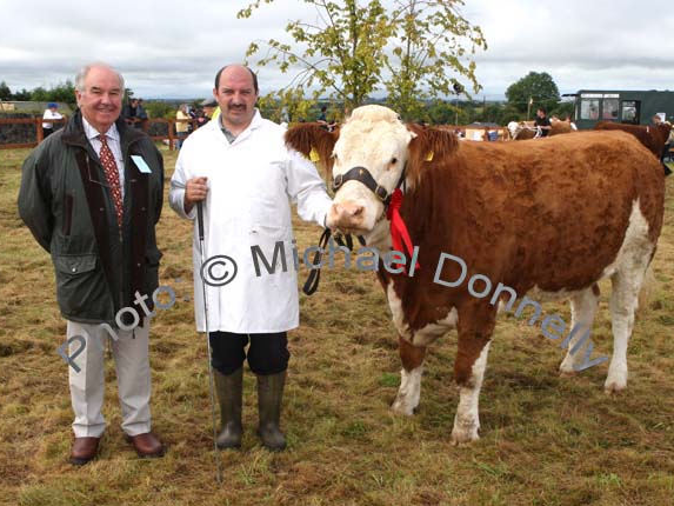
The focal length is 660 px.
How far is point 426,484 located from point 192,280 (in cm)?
384

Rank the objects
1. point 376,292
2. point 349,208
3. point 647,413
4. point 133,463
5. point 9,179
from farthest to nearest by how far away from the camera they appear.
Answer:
1. point 9,179
2. point 376,292
3. point 647,413
4. point 133,463
5. point 349,208

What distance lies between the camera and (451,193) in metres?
3.44

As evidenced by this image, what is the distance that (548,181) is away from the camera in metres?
3.76

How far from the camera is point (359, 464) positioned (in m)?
3.32

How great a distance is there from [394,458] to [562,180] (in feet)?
6.02

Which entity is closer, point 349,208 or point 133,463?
point 349,208

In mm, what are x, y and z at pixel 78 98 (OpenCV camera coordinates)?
(-1179, -705, 3019)

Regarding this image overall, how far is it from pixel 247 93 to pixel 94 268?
1.07 metres

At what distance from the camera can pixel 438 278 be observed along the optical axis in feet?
11.3

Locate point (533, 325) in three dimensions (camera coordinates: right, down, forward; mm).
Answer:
(1633, 601, 5489)

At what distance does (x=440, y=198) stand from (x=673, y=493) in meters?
1.76

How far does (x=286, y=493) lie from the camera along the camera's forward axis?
3.01 meters

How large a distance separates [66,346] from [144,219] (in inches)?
31.4

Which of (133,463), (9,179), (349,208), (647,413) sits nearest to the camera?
(349,208)

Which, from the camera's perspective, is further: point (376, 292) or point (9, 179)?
point (9, 179)

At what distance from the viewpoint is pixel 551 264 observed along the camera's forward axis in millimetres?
3815

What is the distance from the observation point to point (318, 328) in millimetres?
5302

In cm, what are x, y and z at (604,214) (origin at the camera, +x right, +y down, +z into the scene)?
(160, -23, 395)

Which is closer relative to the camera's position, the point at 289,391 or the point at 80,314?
the point at 80,314

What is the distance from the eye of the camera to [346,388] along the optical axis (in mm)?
4258

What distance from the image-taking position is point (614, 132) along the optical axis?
458 centimetres

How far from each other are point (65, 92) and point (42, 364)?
3627 centimetres
